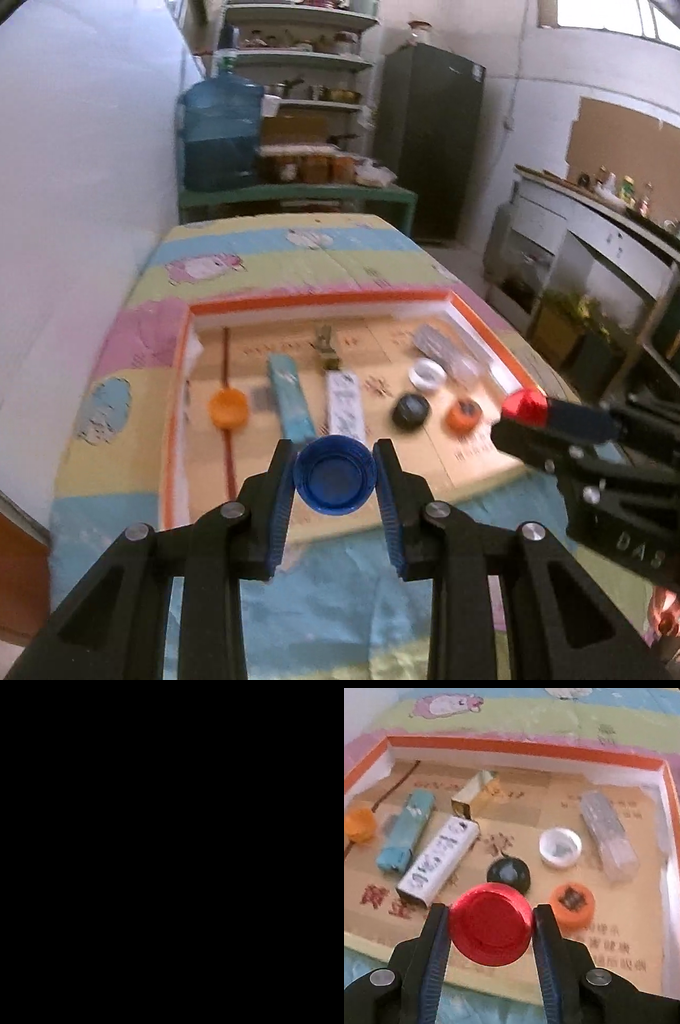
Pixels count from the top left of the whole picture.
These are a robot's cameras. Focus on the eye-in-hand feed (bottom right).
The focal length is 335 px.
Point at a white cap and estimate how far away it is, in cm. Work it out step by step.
Position in the image: (559, 847)
Opposite edges: (539, 848), (581, 848)
Span in the image = 581 − 539 = 42 px
Real span ≈ 3.1 cm
Distance = focal length × real span ÷ span in the image = 335 × 3.1 ÷ 42 = 24.7 cm
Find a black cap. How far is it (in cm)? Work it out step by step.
Position in the image: (507, 873)
Opposite edges: (490, 865), (530, 880)
Span in the image = √((530 − 490)² + (880 − 865)²) = 43 px
Real span ≈ 2.9 cm
Distance = focal length × real span ÷ span in the image = 335 × 2.9 ÷ 43 = 22.6 cm
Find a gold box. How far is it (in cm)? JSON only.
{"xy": [475, 794], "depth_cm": 27.4}
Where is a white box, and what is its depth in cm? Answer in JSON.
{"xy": [438, 862], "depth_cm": 23.2}
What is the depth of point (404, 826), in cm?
26.1
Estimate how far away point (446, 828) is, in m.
0.26
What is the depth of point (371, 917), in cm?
21.7
